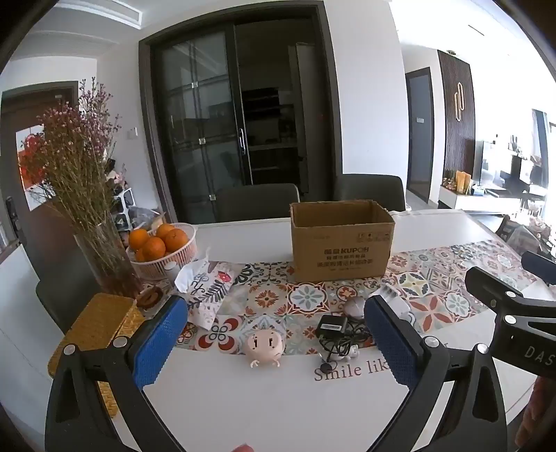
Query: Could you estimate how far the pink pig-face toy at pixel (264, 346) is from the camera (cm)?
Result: 32.7 cm
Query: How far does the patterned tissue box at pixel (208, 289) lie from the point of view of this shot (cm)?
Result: 43.9 cm
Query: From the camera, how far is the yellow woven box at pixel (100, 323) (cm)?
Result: 31.0 cm
